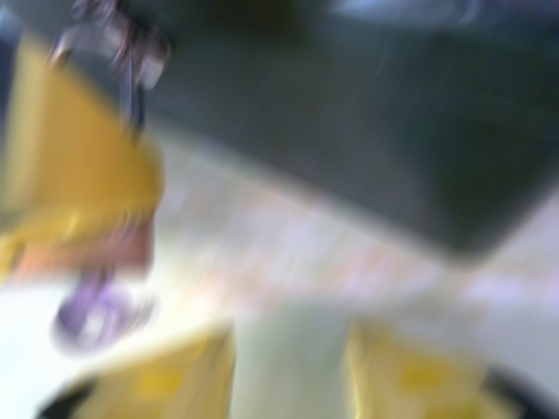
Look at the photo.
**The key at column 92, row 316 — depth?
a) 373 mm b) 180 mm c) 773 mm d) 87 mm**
d

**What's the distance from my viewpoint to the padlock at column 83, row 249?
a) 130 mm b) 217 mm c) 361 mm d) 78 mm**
d

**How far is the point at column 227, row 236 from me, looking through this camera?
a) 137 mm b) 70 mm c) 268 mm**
a

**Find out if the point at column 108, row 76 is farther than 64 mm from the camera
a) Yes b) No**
a

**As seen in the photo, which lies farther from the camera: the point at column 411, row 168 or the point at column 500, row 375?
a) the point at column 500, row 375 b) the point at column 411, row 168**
b

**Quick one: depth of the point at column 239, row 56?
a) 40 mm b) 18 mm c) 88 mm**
c

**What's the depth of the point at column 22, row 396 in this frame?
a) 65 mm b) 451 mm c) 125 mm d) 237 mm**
c

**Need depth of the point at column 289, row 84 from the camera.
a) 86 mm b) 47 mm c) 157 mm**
a

